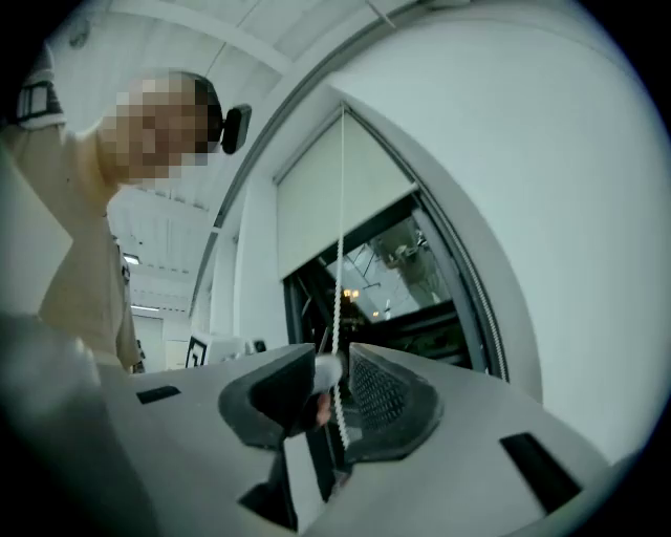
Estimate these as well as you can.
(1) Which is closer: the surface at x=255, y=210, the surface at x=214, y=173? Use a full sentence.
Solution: Comparing the surface at x=255, y=210 with the surface at x=214, y=173, the nearer to the camera is the surface at x=255, y=210.
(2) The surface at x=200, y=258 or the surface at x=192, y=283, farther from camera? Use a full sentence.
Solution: Comparing the surface at x=192, y=283 and the surface at x=200, y=258, the more distant object is the surface at x=192, y=283.
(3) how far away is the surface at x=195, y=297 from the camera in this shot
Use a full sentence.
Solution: From where the picture was taken, the surface at x=195, y=297 is about 3.19 m away.
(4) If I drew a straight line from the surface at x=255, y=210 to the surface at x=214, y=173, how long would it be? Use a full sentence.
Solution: As the crow flies, the surface at x=255, y=210 to the surface at x=214, y=173 is 0.94 m.
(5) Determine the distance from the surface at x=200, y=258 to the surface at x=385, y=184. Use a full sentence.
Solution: The straight-line distance between the surface at x=200, y=258 and the surface at x=385, y=184 is 2.72 m.
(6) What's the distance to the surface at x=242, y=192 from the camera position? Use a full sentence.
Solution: From the lens, the surface at x=242, y=192 is about 1.28 m away.
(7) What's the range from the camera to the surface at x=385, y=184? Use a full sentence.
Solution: The range from the camera to the surface at x=385, y=184 is 0.53 m.
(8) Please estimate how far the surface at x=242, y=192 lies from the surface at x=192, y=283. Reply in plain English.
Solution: Straight-line distance, the surface at x=242, y=192 to the surface at x=192, y=283: 2.75 m.
